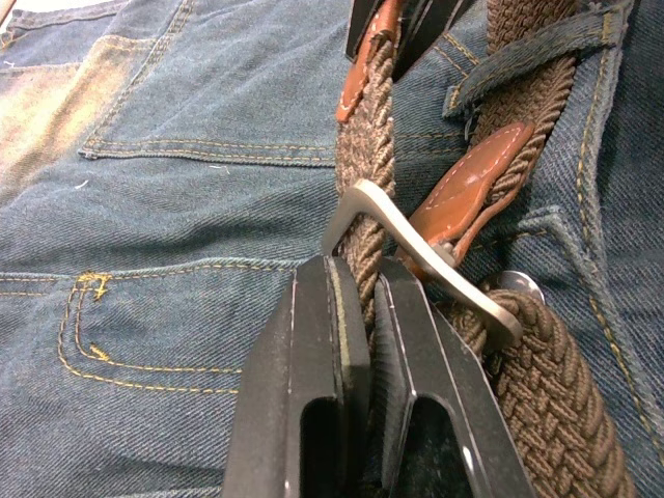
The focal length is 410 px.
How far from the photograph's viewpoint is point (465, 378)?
0.201ft

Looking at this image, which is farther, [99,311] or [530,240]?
[99,311]

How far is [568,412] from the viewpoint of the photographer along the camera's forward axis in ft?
0.23

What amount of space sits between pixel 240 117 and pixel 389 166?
13.4cm

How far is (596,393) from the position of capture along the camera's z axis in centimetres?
7.1

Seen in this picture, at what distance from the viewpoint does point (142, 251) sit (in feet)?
0.54

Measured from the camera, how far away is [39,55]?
35.0cm

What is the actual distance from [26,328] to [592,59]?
0.717 feet

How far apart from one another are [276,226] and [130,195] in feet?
0.27

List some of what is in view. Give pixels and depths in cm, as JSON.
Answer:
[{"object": "braided belt", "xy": [363, 156], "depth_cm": 9.5}, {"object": "buckle", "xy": [414, 244], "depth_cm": 7.4}]

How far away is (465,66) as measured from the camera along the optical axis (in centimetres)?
16.2

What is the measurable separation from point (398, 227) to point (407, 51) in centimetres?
6.1

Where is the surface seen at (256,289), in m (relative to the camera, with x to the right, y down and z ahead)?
(-0.023, 0.013, 0.132)

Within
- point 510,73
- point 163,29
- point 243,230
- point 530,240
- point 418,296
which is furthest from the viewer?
point 163,29

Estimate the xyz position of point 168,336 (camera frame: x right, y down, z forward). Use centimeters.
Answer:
(-5.3, 2.9, 13.5)

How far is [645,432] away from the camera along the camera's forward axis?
8.2 centimetres

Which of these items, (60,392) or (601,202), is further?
(60,392)

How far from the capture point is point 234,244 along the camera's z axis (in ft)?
0.49
